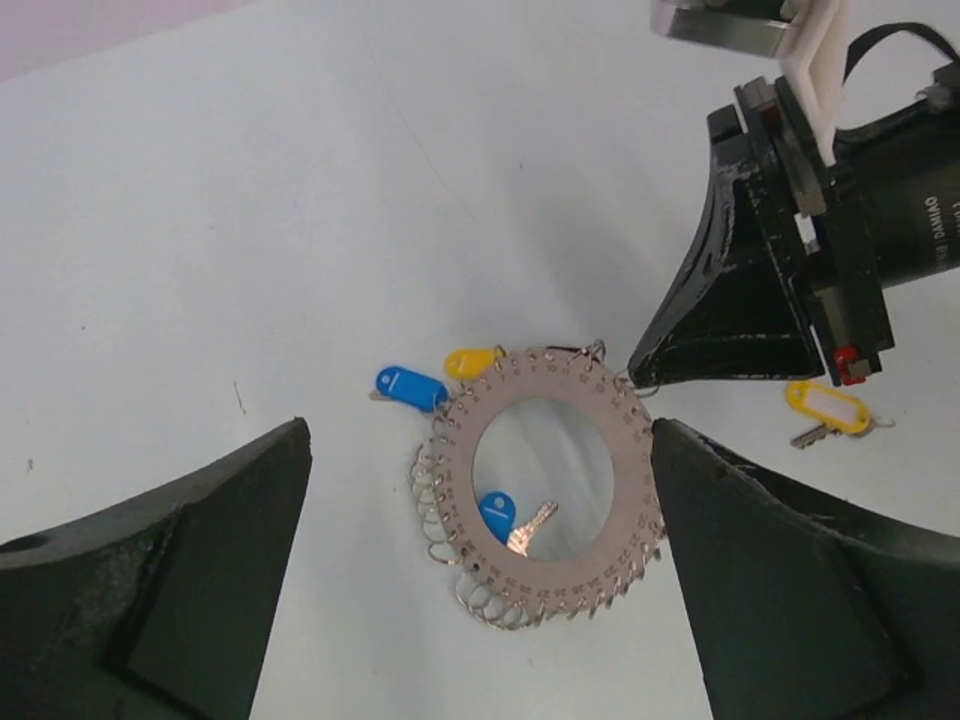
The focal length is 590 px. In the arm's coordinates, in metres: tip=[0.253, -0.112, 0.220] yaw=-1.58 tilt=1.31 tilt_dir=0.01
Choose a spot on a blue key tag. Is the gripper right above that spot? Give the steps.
Blue key tag: at (498, 509)
Where the gripper would land: (504, 543)
Gap right in the image ≈ -0.003 m
Gap up in the image ≈ 0.020 m
Image right, in the arm's axes = (cos(yaw), sin(yaw)) = (cos(-1.58), sin(-1.58)) = (-0.009, -1.000)
Image up, in the arm's axes = (-sin(yaw), cos(yaw)) = (1.000, -0.009)
Move = gap right × image right + gap up × image up = -0.003 × (-0.009, -1.000) + 0.020 × (1.000, -0.009) = (0.020, 0.003) m
Target = tip + move = (0.253, -0.112) + (0.020, 0.003) = (0.273, -0.109) m
Distance to move = √(0.020² + 0.003²) = 0.02022 m
Lined up (within 0.02 m)? 0.02022 ≥ 0.02, so no
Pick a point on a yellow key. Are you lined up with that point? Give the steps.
Yellow key: at (818, 401)
Where the gripper would land: (504, 543)
Gap right in the image ≈ 0.196 m
Gap up in the image ≈ 0.084 m
Image right, in the arm's axes = (cos(yaw), sin(yaw)) = (cos(-1.58), sin(-1.58)) = (-0.009, -1.000)
Image up, in the arm's axes = (-sin(yaw), cos(yaw)) = (1.000, -0.009)
Move = gap right × image right + gap up × image up = 0.196 × (-0.009, -1.000) + 0.084 × (1.000, -0.009) = (0.082, -0.197) m
Target = tip + move = (0.253, -0.112) + (0.082, -0.197) = (0.335, -0.309) m
Distance to move = √(0.082² + (-0.197)²) = 0.213 m
Lined up (within 0.02 m)? 0.213 ≥ 0.02, so no
